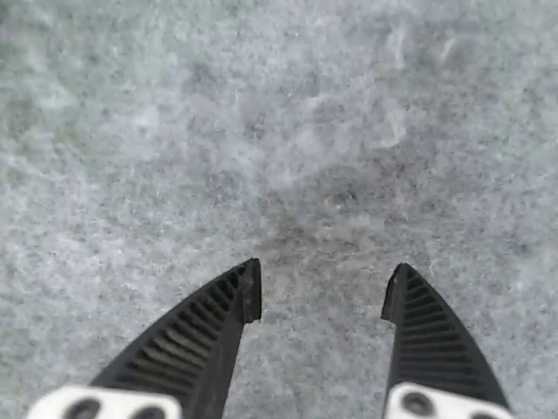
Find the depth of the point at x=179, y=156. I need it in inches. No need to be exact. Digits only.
5

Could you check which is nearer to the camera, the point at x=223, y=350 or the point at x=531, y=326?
point at x=223, y=350

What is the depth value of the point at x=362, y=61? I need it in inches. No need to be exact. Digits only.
5

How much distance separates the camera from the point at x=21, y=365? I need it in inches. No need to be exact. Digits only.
6

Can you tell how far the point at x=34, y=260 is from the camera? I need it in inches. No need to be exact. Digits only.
5

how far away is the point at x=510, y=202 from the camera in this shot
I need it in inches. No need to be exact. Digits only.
6

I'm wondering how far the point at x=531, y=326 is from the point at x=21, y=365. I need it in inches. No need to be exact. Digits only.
7

